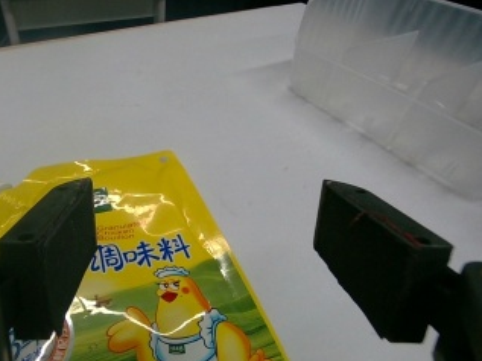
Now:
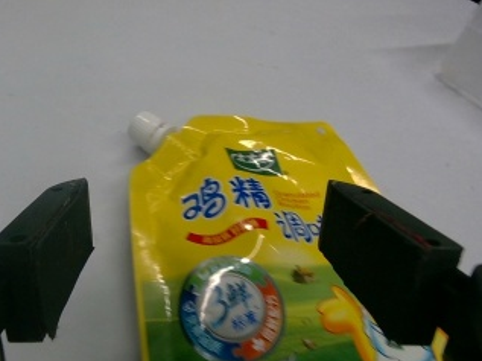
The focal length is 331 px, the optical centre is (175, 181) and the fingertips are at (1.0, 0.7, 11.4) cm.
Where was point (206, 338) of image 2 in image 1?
out of view
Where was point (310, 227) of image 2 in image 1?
[127, 255]
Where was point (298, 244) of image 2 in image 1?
[105, 274]
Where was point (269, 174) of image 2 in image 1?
[101, 210]
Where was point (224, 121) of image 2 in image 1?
[65, 168]
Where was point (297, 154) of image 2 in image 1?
[133, 187]
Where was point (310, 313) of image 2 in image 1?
[99, 337]
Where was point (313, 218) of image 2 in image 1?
[134, 245]
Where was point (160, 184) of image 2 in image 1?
out of view
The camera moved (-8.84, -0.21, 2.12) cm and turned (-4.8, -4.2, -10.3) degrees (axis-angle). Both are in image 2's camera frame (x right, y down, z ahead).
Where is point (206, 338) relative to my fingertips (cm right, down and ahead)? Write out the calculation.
In image 1: out of view, so can't triangulate
Estimated depth ≈ 12.4 cm
Right of the camera = (x − centre x) × depth ÷ focal length = (206 − 175) × 12.4 ÷ 331 = 1.2 cm
Down from the camera = (y − centre y) × depth ÷ focal length = (338 − 181) × 12.4 ÷ 331 = 5.9 cm
Offset = (right, down, depth) − fingertips = (1.2, 5.9, 12.4) − (1.0, 0.7, 11.4) = (0.2, 5.2, 1.0) cm
If I closed now, would that point be between the fingertips? no
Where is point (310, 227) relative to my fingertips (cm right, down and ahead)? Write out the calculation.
In image 1: (127, 255)
Lens distortion: small
Corrected for the turn = (127, 255) rotated by (4.8, 4.2, 10.3) degrees = (142, 219)
Shift in x = 142 − 310 = -168 px
Pixels from centre = 142 − 175 = -33 px
Depth = (focal length × move right − pixels from centre × move ahead) ÷ shift = (331 × (-8.84) − (-33) × 2.12) ÷ (-168) = (-2926.04 − (-69.96)) ÷ (-168) = -2856.08 ÷ (-168) = 17.0 cm
Right of the camera = (x − centre x) × depth ÷ focal length = (310 − 175) × 17.0 ÷ 331 = 6.9 cm
Down from the camera = (y − centre y) × depth ÷ focal length = (227 − 181) × 17.0 ÷ 331 = 2.4 cm
Offset = (right, down, depth) − fingertips = (6.9, 2.4, 17.0) − (1.0, 0.7, 11.4) = (5.9, 1.7, 5.6) cm
If I closed now, would that point be between the fingertips? no
